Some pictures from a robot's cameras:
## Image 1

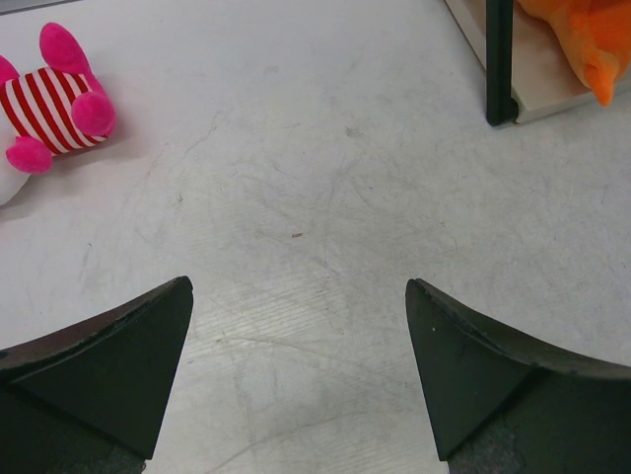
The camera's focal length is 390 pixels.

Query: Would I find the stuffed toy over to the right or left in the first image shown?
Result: left
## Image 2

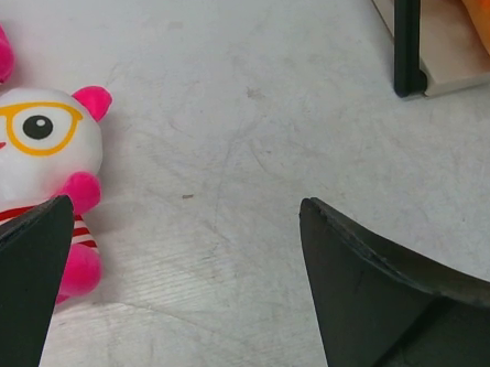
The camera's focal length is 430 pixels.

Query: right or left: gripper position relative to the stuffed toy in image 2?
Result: right
